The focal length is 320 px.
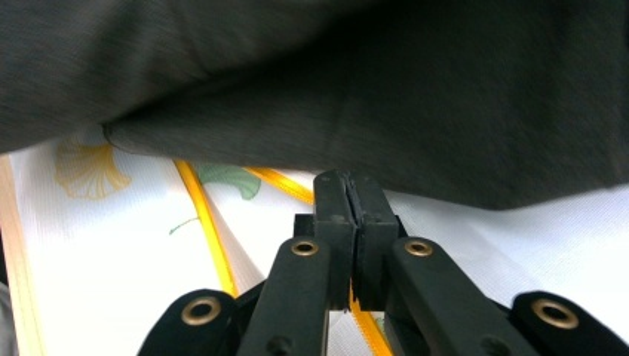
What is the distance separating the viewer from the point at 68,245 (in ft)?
0.513

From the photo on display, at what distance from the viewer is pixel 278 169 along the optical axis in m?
0.165

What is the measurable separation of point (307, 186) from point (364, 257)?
83 millimetres

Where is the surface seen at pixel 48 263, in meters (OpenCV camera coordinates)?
(-0.127, 0.041, 0.153)

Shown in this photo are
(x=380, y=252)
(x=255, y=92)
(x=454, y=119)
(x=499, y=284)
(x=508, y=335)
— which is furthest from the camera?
(x=255, y=92)

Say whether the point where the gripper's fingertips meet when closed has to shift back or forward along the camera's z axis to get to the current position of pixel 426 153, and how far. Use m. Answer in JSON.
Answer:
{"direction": "forward", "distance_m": 0.037}

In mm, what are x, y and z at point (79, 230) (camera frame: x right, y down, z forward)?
(-118, 27, 160)

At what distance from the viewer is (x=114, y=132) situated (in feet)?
0.531

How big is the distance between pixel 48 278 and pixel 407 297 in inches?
6.60

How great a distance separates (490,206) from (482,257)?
0.024 meters

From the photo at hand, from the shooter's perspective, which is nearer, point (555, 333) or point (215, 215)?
point (555, 333)

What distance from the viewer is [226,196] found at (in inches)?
6.50

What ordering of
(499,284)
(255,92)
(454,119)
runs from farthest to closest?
(255,92)
(454,119)
(499,284)

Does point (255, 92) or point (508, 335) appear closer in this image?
point (508, 335)

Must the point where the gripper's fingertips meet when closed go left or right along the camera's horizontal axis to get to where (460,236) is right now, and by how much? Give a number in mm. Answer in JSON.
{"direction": "right", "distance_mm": 53}

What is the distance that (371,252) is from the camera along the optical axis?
0.262ft

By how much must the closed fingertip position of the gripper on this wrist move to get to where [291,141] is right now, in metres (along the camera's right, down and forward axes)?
(-0.020, -0.024, 0.048)

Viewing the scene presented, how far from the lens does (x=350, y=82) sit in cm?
16.4

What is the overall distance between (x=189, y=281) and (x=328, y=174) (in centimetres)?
7.5

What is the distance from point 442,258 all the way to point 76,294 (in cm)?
15.9

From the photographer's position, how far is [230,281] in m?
0.128

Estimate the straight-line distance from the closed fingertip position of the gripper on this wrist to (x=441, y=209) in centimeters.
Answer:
6.2

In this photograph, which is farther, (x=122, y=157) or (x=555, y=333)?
(x=122, y=157)

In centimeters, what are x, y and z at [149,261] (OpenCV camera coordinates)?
(-7.3, 3.7, 14.2)

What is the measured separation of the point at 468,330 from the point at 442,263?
0.018 metres

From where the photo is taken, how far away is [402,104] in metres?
0.155

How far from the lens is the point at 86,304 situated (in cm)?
14.2
